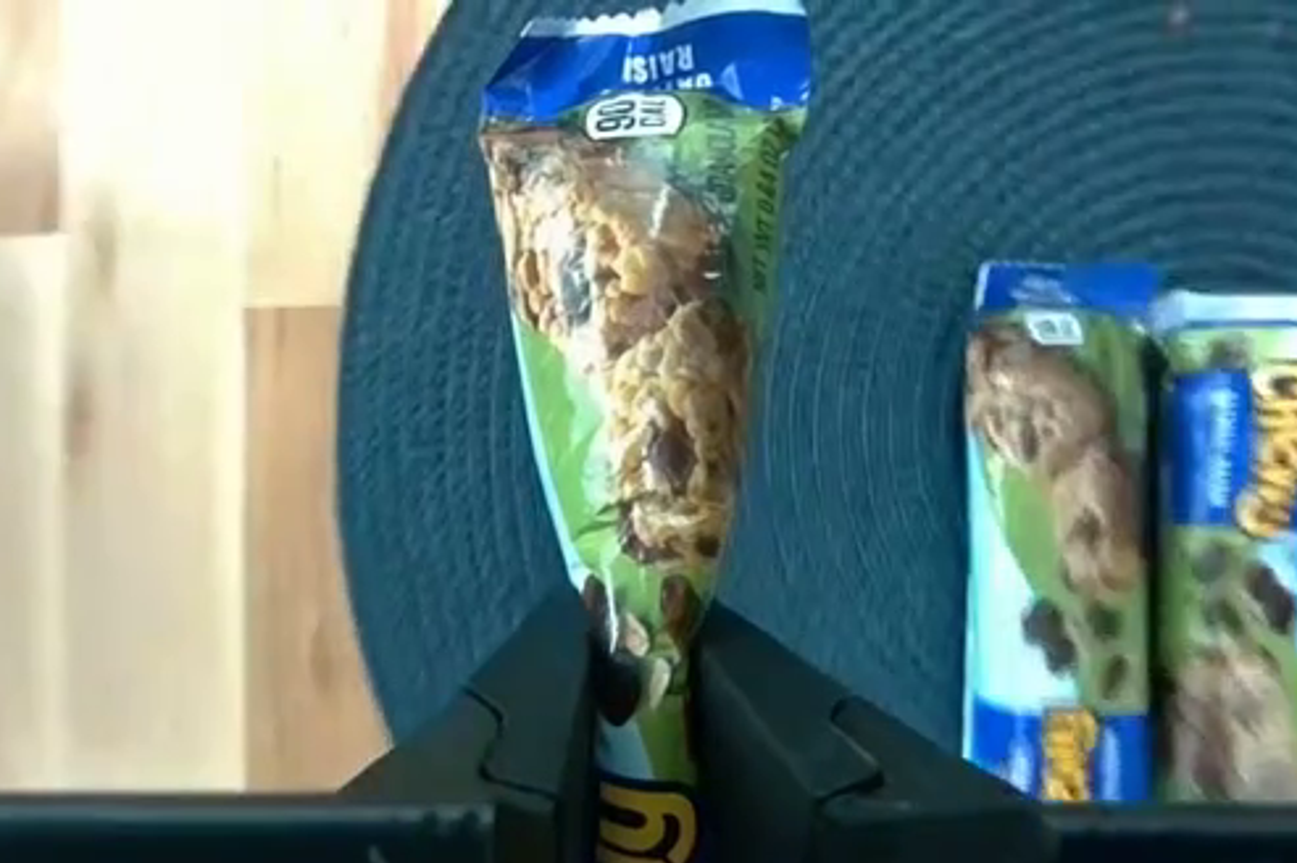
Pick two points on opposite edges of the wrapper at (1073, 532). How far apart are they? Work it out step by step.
Physical size ≈ 3.1 cm
Opposite edges: (971, 531), (1142, 534)
Size in the image = √((1142 − 971)² + (534 − 531)²) = 171 px
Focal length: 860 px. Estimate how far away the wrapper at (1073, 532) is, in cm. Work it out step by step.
Distance = focal length × physical size ÷ size in the image = 860 × 3.1 ÷ 171 = 15.6 cm
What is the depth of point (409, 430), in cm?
18.9
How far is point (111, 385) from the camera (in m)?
0.20
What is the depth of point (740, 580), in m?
0.18
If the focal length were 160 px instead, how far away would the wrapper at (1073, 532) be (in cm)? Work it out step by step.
Distance = focal length × physical size ÷ size in the image = 160 × 3.1 ÷ 171 = 2.9 cm
